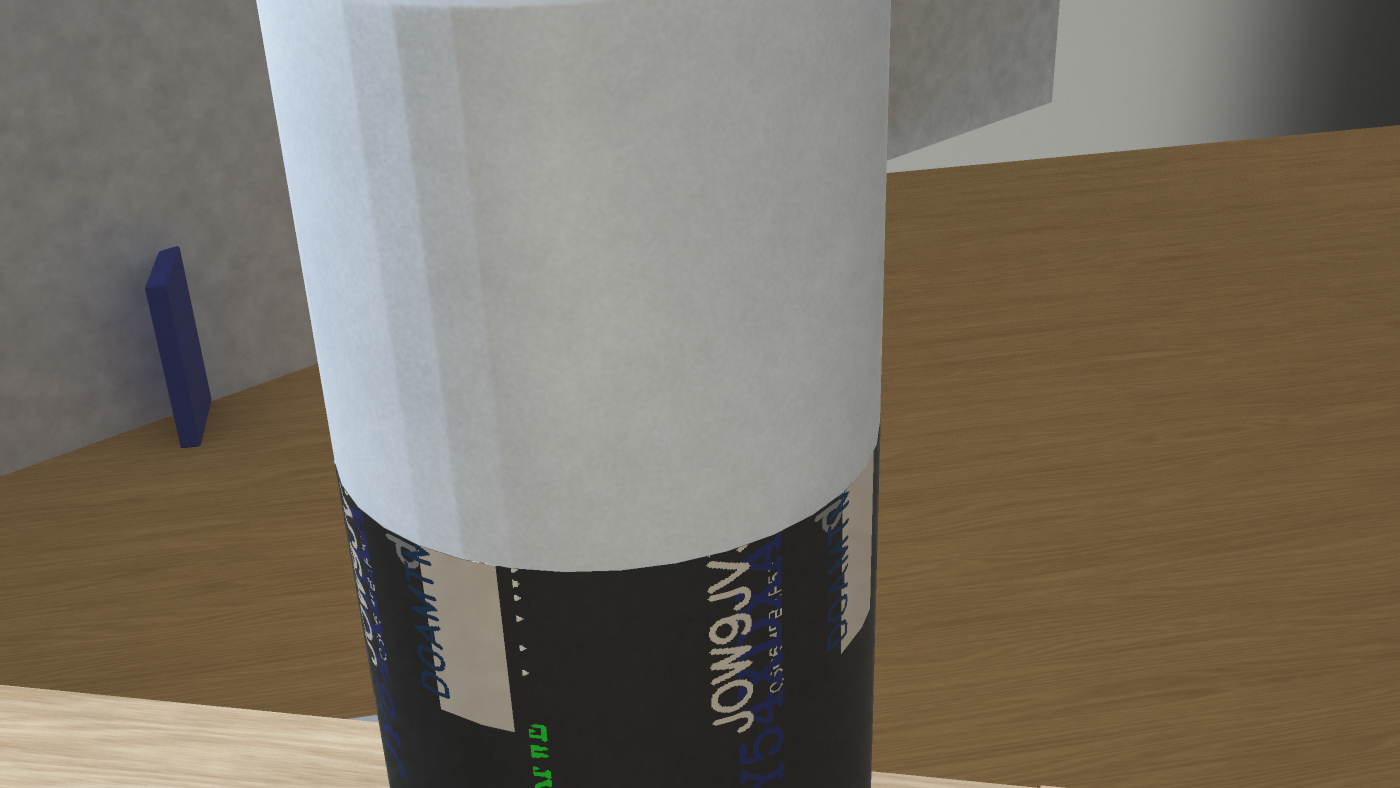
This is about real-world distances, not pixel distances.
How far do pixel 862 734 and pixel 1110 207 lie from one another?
15.049 feet

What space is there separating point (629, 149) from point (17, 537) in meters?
3.32

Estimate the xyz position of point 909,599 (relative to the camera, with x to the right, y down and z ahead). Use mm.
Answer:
(399, 392, 2851)

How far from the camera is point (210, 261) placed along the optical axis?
3548 mm

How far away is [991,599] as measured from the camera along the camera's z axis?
2.84 m

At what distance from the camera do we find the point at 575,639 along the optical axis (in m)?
0.21

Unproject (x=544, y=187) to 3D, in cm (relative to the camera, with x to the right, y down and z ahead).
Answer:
(-1.9, -2.5, 18.0)

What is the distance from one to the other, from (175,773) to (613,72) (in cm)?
29.6

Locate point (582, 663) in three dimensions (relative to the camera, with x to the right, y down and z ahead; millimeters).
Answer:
(-17, 38, 213)

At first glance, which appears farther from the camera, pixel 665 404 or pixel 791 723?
pixel 791 723

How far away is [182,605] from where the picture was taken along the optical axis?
2913 mm

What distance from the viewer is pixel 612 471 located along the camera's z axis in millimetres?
198

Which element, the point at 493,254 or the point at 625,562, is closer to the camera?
the point at 493,254

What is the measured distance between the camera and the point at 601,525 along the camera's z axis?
202 mm

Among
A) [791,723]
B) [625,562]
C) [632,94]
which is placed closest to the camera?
[632,94]

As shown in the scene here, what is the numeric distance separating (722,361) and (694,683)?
0.168 ft

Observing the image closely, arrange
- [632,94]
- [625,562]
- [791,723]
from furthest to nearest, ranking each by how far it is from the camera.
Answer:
1. [791,723]
2. [625,562]
3. [632,94]

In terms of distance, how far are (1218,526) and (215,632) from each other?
1988mm

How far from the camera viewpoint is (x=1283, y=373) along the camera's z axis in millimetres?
3615

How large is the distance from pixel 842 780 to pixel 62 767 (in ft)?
0.83

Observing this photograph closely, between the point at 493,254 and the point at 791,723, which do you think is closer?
the point at 493,254

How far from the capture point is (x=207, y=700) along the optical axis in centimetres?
265.4

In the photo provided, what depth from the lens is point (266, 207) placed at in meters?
3.60
